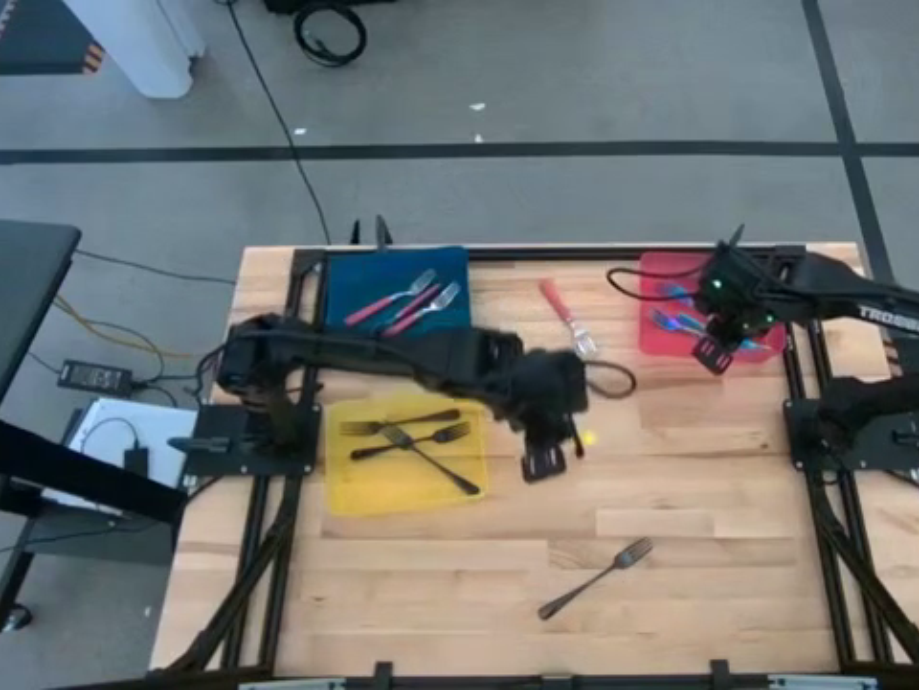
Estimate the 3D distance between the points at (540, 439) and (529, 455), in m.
0.025
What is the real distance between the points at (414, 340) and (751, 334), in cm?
50.7
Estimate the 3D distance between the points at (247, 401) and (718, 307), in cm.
65.5
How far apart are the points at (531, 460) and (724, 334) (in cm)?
35.7
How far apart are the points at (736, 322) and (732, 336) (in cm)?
3.1
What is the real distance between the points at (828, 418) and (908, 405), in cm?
12.0
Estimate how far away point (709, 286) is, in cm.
88.9
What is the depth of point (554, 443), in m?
0.756
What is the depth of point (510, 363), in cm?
68.1
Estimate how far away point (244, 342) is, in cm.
68.5
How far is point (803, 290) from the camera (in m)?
0.731
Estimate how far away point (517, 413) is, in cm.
74.1
